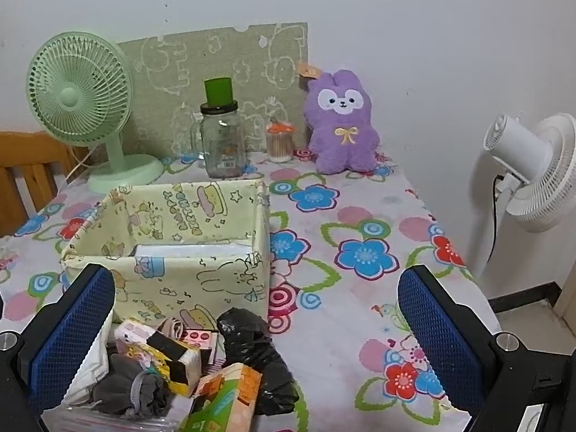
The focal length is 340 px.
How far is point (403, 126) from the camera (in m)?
0.748
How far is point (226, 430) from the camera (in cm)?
17.7
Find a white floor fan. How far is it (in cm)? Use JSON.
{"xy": [547, 161], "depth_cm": 54.1}
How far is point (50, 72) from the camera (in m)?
0.505
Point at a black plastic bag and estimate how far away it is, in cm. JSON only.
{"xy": [247, 337], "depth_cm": 25.9}
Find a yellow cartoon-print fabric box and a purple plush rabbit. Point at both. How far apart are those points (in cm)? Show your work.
Yellow cartoon-print fabric box: pixel (219, 214), depth ≈ 42.1 cm
Purple plush rabbit: pixel (336, 106), depth ≈ 63.7 cm
Difference across the image ≈ 26.7 cm
Depth difference = 63.7 - 42.1 = 21.6 cm
Distance = sqrt(difference across the image^2 + depth difference^2) = sqrt(26.7^2 + 21.6^2) = 34.3 cm
